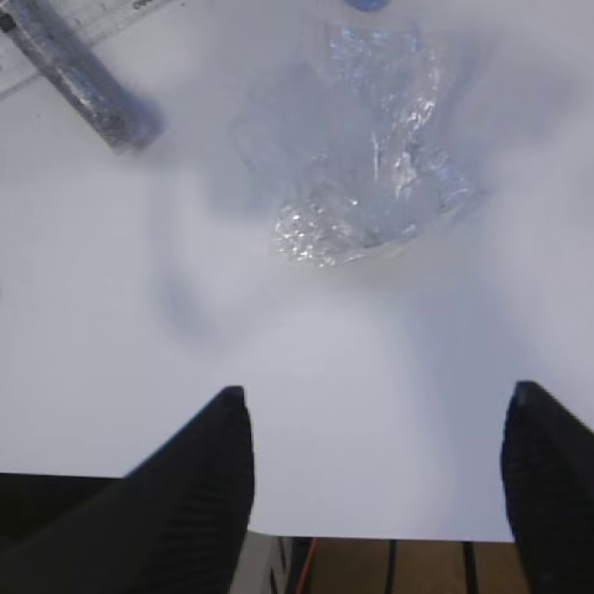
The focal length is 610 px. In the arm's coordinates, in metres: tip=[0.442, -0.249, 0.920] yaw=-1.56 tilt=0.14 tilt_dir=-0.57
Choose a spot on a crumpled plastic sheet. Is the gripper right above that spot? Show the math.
Crumpled plastic sheet: at (366, 161)
Going straight down, the gripper lands at: (347, 253)
Offset right in the image ~ 0.006 m
Offset up in the image ~ 0.035 m
Image right, in the arm's axes = (cos(yaw), sin(yaw)) = (cos(-1.56), sin(-1.56)) = (0.011, -1.000)
Image up, in the arm's axes = (-sin(yaw), cos(yaw)) = (1.000, 0.011)
Move = offset right * image right + offset up * image up = 0.006 * (0.011, -1.000) + 0.035 * (1.000, 0.011) = (0.035, -0.006) m
Target = tip + move = (0.442, -0.249) + (0.035, -0.006) = (0.477, -0.255) m
Distance to move = sqrt(0.035**2 + (-0.006)**2) = 0.036 m
Lined up (within 0.02 m)? 0.036 >= 0.02, so no
